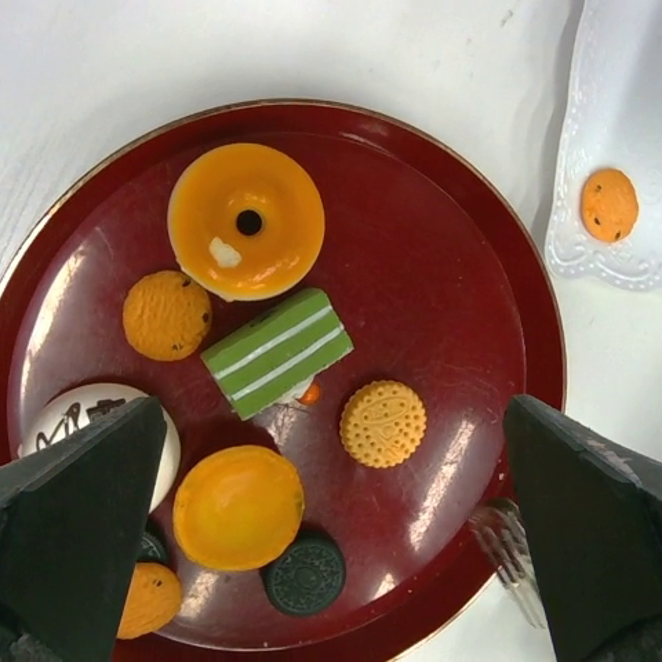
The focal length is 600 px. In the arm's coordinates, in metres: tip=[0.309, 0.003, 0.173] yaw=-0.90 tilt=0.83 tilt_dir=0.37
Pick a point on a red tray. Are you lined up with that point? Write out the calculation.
Red tray: pixel (430, 275)
Where the gripper would land if lowered straight down: (247, 346)
Error right in the image ≈ 0.107 m
Error up in the image ≈ 0.031 m
Image right, in the arm's axes = (cos(yaw), sin(yaw)) = (cos(-0.90), sin(-0.90)) = (0.622, -0.783)
Image up, in the arm's axes = (-sin(yaw), cos(yaw)) = (0.783, 0.622)
Move = error right · image right + error up · image up = 0.107 · (0.622, -0.783) + 0.031 · (0.783, 0.622) = (0.091, -0.064) m
Target = tip + move = (0.309, 0.003) + (0.091, -0.064) = (0.400, -0.061) m
Distance to move = √(0.091² + (-0.064)²) = 0.111 m
Lined up (within 0.02 m)? 0.111 ≥ 0.02, so no
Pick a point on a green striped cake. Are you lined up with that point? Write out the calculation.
Green striped cake: pixel (284, 348)
Where the gripper would land if lowered straight down: (247, 346)
Error right in the image ≈ 0.018 m
Error up in the image ≈ -0.001 m
Image right, in the arm's axes = (cos(yaw), sin(yaw)) = (cos(-0.90), sin(-0.90)) = (0.622, -0.783)
Image up, in the arm's axes = (-sin(yaw), cos(yaw)) = (0.783, 0.622)
Move = error right · image right + error up · image up = 0.018 · (0.622, -0.783) + (-0.001) · (0.783, 0.622) = (0.010, -0.015) m
Target = tip + move = (0.309, 0.003) + (0.010, -0.015) = (0.319, -0.012) m
Distance to move = √(0.010² + (-0.015)²) = 0.018 m
Lined up (within 0.02 m)? 0.018 < 0.02, so yes
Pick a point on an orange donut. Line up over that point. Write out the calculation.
Orange donut: pixel (243, 203)
Where the gripper would land if lowered straight down: (247, 346)
Error right in the image ≈ -0.001 m
Error up in the image ≈ 0.065 m
Image right, in the arm's axes = (cos(yaw), sin(yaw)) = (cos(-0.90), sin(-0.90)) = (0.622, -0.783)
Image up, in the arm's axes = (-sin(yaw), cos(yaw)) = (0.783, 0.622)
Move = error right · image right + error up · image up = -0.001 · (0.622, -0.783) + 0.065 · (0.783, 0.622) = (0.050, 0.041) m
Target = tip + move = (0.309, 0.003) + (0.050, 0.041) = (0.359, 0.044) m
Distance to move = √(0.050² + 0.041²) = 0.065 m
Already lined up (within 0.02 m)? 0.065 ≥ 0.02, so no
